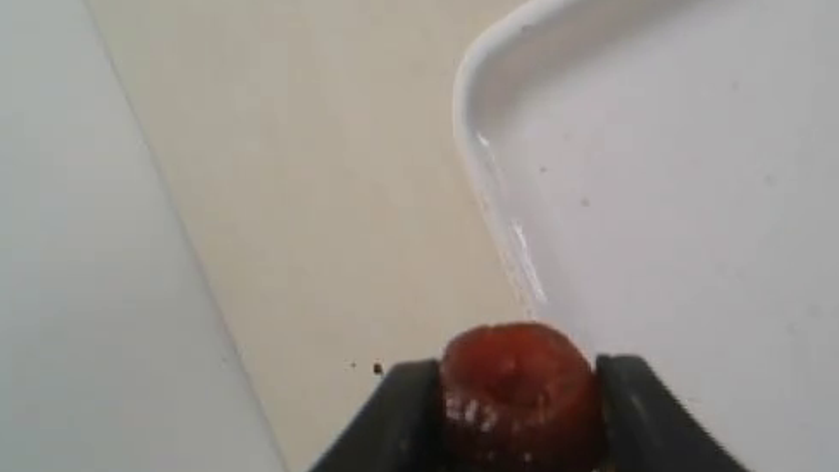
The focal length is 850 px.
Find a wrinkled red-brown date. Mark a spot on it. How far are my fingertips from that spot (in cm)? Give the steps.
Where the fingertips would meet: pixel (516, 421), depth ≈ 12.0 cm
Wrinkled red-brown date: pixel (521, 390), depth ≈ 10.5 cm
Ahead = object depth − fingertip depth = 10.5 − 12.0 = -1.5 cm
Right of the fingertips ≈ 0.0 cm
Down from the fingertips ≈ -0.8 cm
Total distance = √(ahead² + right² + down²) = √((-1.5)² + 0.0² + (-0.8)²) = 1.7 cm
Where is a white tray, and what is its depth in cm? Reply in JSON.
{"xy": [762, 143], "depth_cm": 19.8}
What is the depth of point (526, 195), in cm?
25.2
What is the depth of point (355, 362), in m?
0.342
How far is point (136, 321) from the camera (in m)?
0.396
